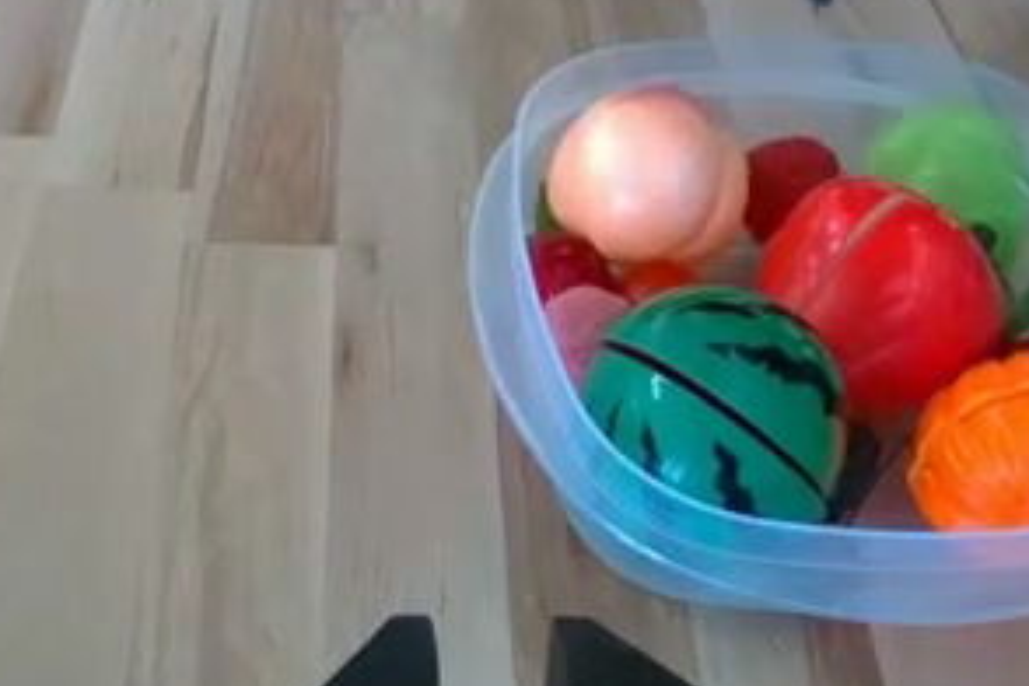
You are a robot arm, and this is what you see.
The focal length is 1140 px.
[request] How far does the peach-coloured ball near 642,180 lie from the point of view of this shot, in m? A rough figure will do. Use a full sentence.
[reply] Measured from the camera, the peach-coloured ball near 642,180 is 0.29 m away.
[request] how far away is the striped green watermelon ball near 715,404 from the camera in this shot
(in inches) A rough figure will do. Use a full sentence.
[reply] The z-distance from the camera to the striped green watermelon ball near 715,404 is 9 in.
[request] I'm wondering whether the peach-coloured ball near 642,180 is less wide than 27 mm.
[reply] No.
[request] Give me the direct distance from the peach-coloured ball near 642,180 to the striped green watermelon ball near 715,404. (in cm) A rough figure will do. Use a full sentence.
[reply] Measured in 3D, the distance from the peach-coloured ball near 642,180 to the striped green watermelon ball near 715,404 is 8 cm.
